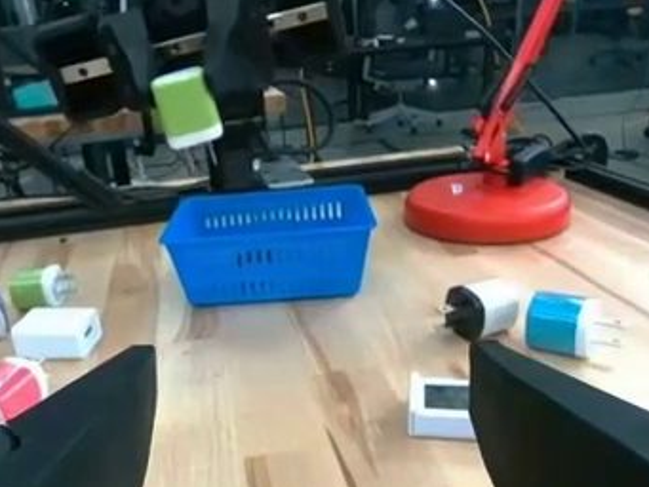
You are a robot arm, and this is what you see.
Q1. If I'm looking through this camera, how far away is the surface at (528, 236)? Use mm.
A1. around 539 mm

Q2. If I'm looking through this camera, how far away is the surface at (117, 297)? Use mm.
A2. around 479 mm

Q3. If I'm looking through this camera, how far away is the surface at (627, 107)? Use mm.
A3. around 4923 mm

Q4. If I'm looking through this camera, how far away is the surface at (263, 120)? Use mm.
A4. around 650 mm

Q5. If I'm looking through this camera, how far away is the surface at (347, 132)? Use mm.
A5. around 4611 mm

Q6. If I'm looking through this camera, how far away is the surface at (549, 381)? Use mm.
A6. around 90 mm

